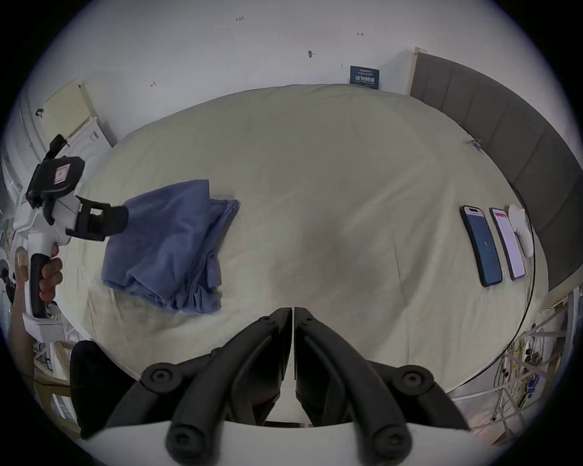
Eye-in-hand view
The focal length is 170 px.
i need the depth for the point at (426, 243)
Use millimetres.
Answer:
188 millimetres
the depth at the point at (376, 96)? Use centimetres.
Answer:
51.0 centimetres
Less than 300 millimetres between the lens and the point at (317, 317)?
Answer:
yes
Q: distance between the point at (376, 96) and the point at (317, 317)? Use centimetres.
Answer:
80.7 centimetres
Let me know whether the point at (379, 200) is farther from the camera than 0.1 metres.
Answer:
yes
